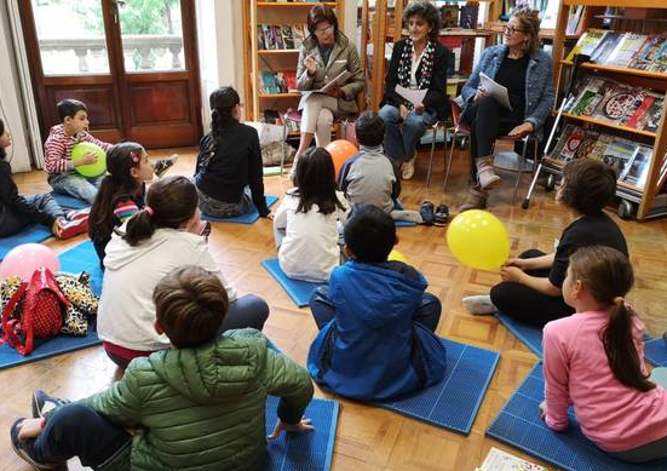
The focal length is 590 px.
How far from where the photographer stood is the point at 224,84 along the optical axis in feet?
17.5

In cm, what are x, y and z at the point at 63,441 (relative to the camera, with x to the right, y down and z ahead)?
(-72, 55, 156)

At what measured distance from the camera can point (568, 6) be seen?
179 inches

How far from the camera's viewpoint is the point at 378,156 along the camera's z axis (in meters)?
3.66

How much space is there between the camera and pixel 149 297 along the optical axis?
6.66ft

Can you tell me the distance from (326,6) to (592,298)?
383 cm

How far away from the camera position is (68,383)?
2330 millimetres

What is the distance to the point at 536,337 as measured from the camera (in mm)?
2680

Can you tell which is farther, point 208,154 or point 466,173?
point 466,173

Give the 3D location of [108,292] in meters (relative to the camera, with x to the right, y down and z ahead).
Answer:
(-0.80, 0.20, 2.09)

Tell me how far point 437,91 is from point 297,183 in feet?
6.78

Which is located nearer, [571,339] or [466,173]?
[571,339]

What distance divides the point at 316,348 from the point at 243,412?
829 millimetres

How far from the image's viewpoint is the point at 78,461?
6.35 ft

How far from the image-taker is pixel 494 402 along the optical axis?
89.1 inches

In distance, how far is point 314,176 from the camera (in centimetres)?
298

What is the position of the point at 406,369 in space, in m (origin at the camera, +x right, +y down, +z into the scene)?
(0.28, 0.51, 2.25)

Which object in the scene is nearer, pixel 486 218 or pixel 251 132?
pixel 486 218

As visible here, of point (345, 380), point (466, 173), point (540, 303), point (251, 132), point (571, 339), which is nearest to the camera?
point (571, 339)

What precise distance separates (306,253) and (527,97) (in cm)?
230

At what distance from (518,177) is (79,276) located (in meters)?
3.10

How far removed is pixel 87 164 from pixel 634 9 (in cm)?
411

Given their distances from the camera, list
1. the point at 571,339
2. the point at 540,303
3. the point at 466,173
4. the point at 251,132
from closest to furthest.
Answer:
1. the point at 571,339
2. the point at 540,303
3. the point at 251,132
4. the point at 466,173
